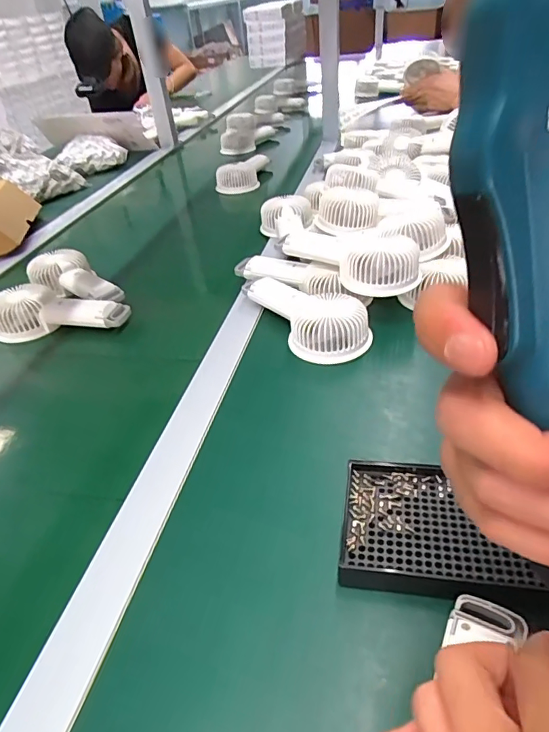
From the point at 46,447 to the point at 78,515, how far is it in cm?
9.7

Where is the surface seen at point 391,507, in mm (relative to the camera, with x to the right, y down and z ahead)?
(83, 101, 331)

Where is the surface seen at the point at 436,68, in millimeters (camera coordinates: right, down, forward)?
(371, -678, 1089)

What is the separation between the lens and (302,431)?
0.437m

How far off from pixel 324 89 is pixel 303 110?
0.392 m

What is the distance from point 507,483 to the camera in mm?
148

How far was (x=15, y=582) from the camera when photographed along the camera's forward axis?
353 millimetres

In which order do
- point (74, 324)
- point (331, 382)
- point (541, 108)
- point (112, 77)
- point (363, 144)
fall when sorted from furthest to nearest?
point (112, 77) > point (363, 144) > point (74, 324) > point (331, 382) > point (541, 108)

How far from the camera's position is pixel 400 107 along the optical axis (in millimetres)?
1196

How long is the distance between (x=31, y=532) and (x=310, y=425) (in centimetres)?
24.7

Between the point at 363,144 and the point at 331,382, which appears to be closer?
the point at 331,382

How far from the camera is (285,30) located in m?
2.068

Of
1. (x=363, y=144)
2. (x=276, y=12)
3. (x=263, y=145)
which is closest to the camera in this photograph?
(x=363, y=144)

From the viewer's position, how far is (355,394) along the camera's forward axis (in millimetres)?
460

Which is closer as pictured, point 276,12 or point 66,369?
point 66,369

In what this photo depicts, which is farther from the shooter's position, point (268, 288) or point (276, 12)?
point (276, 12)

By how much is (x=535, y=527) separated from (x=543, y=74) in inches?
5.16

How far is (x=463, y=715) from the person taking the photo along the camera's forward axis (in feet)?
0.550

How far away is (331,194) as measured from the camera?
25.01 inches

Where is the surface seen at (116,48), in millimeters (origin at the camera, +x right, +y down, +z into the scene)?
(-531, -1068, 1639)

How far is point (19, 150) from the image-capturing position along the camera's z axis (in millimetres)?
997

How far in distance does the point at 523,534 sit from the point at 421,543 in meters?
0.163

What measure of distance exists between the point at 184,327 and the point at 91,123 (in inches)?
34.63
